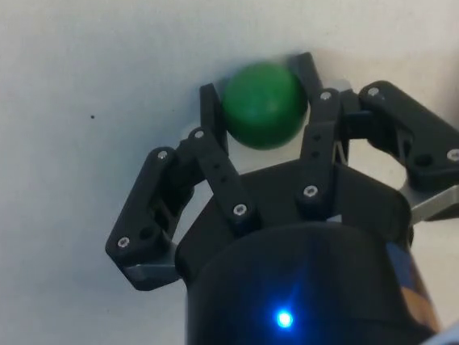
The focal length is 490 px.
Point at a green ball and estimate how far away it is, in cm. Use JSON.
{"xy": [264, 106], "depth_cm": 23.1}
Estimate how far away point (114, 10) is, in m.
0.241
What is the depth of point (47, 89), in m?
0.271
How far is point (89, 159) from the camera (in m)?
0.302
